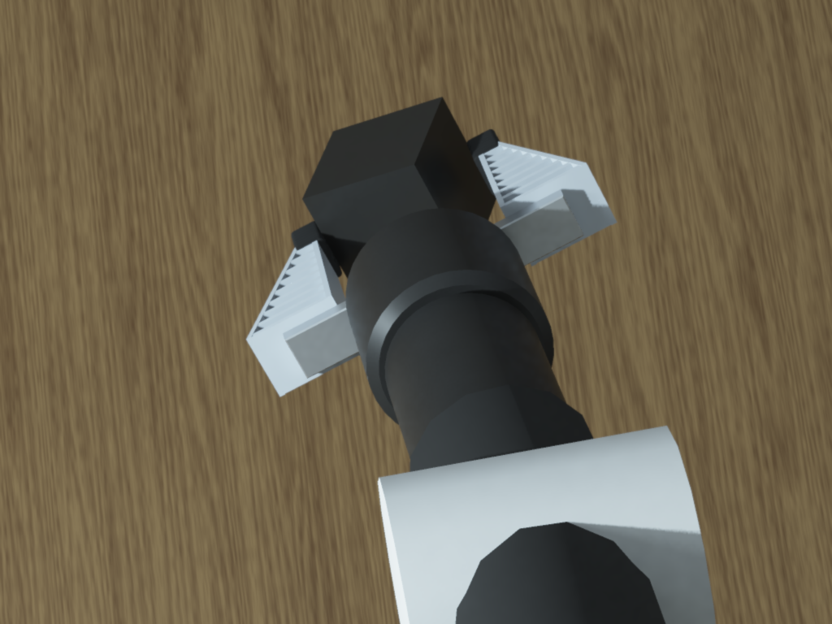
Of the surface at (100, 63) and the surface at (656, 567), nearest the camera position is the surface at (656, 567).
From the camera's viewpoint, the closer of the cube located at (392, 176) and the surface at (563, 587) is the surface at (563, 587).
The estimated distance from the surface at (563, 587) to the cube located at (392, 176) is 0.33 meters.
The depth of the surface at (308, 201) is 1.22 meters.
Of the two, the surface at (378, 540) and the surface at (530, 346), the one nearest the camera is the surface at (530, 346).
